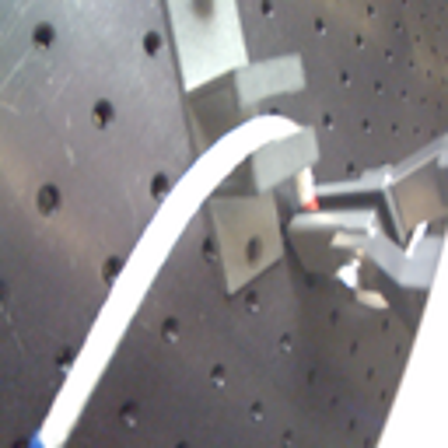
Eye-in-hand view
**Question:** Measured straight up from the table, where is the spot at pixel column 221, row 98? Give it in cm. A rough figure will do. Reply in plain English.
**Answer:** Its height is 2 centimetres.

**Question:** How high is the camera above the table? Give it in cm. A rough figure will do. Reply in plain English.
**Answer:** The camera is at 10 centimetres.

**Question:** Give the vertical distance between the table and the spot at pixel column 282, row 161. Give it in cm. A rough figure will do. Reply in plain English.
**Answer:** It's 3 centimetres up.

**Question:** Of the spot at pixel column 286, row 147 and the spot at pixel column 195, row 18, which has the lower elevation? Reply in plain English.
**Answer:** The spot at pixel column 195, row 18 is lower.

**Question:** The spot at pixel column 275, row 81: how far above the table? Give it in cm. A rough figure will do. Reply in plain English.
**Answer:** It's 3 centimetres up.

